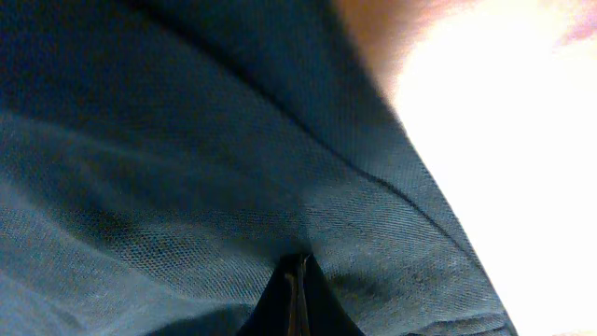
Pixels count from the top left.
<question>Up or down relative to the camera picture to get the arm pointing at the garment near (x=196, y=158)?</question>
<answer>up</answer>
<question>Does the end effector have to travel left to line up with the garment near (x=196, y=158)?</question>
<answer>Yes</answer>
